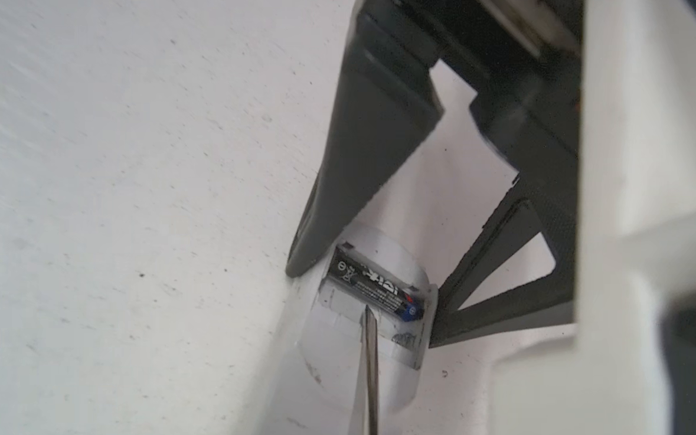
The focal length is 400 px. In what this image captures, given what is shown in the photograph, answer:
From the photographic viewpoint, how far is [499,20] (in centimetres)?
7.7

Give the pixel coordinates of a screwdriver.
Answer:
(369, 403)

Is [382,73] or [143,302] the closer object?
[382,73]

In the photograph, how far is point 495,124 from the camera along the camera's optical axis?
82 millimetres

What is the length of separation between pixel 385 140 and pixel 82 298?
0.09m

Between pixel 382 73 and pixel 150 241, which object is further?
pixel 150 241

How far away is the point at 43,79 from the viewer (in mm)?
119

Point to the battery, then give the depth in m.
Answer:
[373,283], 0.141 m

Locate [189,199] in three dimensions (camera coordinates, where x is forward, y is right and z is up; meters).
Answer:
(0.131, -0.051, 0.004)

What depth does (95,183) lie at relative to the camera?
11.8 centimetres

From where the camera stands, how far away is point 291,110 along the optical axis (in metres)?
0.16

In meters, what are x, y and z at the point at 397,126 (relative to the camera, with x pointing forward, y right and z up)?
(0.089, 0.011, 0.018)

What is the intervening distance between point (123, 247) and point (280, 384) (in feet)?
0.20

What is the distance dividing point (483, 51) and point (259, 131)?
92mm

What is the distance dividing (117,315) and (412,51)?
10.1 cm

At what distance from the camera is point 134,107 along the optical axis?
13.1cm

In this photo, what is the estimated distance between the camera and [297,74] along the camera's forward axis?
0.561 feet

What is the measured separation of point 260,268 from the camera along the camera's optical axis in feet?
0.45

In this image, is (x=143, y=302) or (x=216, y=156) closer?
(x=143, y=302)
